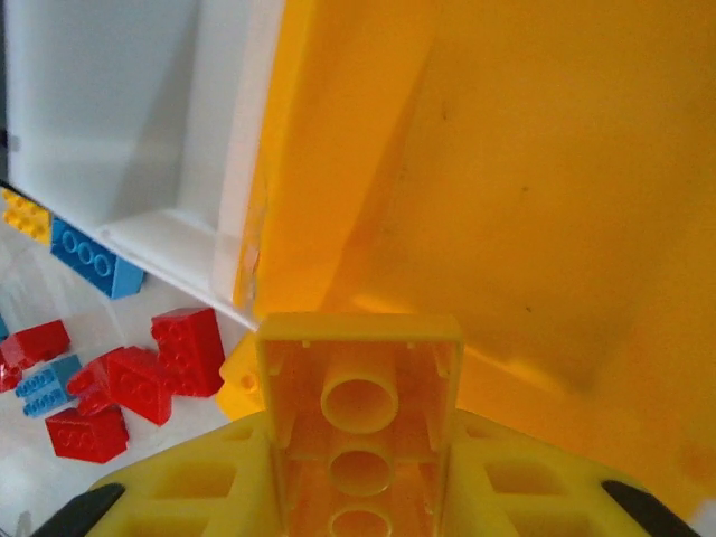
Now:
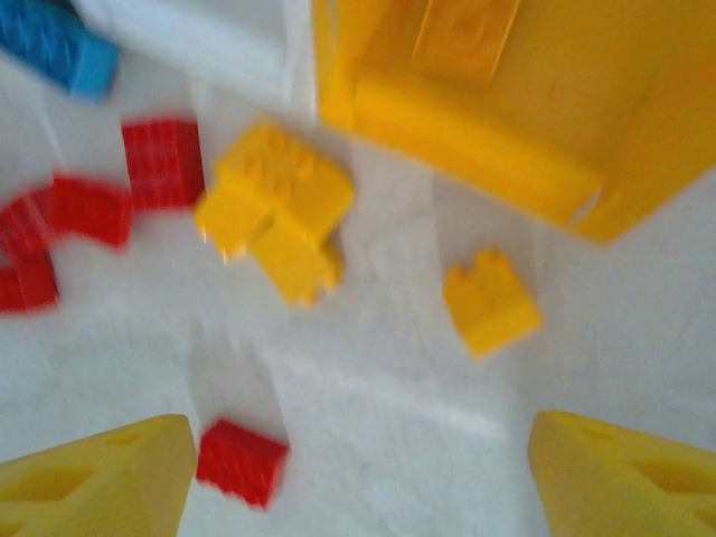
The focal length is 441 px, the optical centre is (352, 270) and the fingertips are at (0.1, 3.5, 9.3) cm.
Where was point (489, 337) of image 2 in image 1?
out of view
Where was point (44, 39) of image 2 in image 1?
[92, 261]
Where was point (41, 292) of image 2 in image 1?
[112, 441]
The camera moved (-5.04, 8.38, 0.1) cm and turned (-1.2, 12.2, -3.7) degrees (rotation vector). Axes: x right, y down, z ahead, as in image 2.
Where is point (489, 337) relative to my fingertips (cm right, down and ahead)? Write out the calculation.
Same point in image 1: out of view, so can't triangulate
Depth by eye ≈ 17.5 cm
Right of the camera = (x - centre x) * depth / focal length = (489 - 352) * 17.5 / 441 = 5.4 cm
Down from the camera = (y - centre y) * depth / focal length = (337 - 270) * 17.5 / 441 = 2.7 cm
Offset = (right, down, depth) - fingertips = (5.4, 2.7, 17.5) - (0.1, 3.5, 9.3) = (5.3, -0.8, 8.2) cm
Would closing now pinch that exact spot? no
